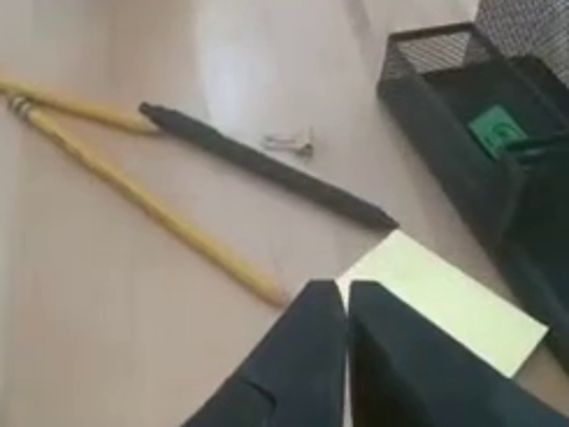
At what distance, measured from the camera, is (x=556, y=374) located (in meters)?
0.306

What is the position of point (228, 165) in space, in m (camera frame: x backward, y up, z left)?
(-0.371, 0.024, 0.027)

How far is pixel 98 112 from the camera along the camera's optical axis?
0.384 m

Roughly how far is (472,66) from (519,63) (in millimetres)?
26

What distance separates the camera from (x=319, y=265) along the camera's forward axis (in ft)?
1.095

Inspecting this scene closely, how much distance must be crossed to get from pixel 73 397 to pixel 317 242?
0.125 meters

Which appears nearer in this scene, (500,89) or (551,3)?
(551,3)

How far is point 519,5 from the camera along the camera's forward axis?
0.377 m

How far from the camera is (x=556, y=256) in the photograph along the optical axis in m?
0.344

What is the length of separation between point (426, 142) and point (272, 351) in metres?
0.312

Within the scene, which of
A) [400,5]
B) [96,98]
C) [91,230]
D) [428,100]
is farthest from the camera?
[400,5]

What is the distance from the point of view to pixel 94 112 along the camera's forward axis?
384 mm

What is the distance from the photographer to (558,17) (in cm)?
36.1

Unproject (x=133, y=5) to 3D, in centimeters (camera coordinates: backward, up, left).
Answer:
(-45.7, 12.7, 9.2)

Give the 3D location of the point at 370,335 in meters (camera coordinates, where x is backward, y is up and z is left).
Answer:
(-0.086, -0.014, -0.010)

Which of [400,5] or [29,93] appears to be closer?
[29,93]

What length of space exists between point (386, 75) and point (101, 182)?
16.0 centimetres

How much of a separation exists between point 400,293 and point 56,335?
0.458ft

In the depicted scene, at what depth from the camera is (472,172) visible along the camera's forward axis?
0.347 metres

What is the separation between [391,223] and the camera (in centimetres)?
34.7

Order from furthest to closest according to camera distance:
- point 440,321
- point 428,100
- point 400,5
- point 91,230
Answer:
point 400,5, point 428,100, point 91,230, point 440,321

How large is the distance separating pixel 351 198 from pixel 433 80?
101 mm
